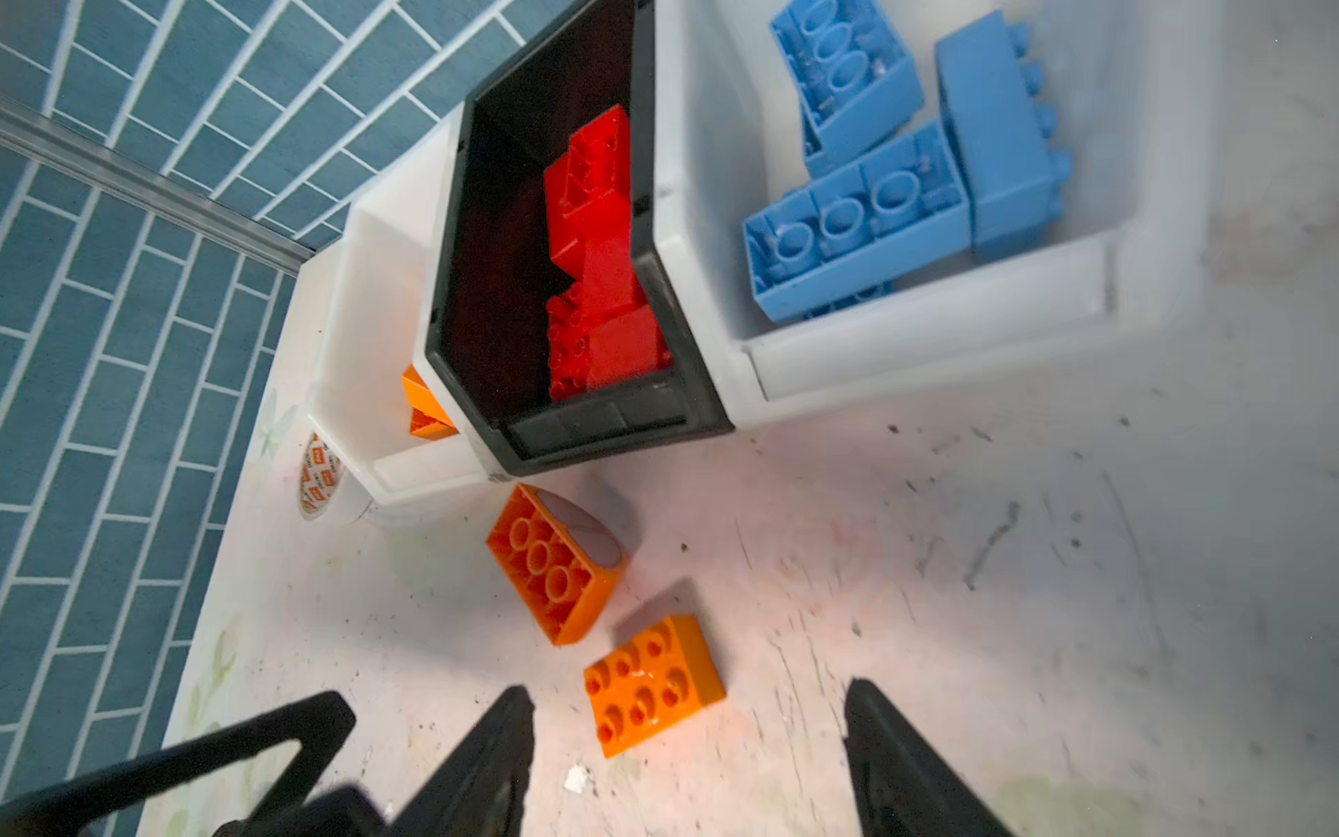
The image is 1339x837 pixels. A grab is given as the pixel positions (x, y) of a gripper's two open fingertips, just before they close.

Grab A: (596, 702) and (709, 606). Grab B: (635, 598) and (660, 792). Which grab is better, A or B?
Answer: A

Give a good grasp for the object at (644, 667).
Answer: [[585, 723], [746, 638]]

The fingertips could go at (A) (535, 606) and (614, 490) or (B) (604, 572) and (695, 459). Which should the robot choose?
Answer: A

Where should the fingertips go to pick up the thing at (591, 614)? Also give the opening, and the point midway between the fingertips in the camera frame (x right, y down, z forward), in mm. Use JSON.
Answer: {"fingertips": [[539, 634], [637, 490]], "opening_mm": 82, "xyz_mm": [-41, 57, 220]}

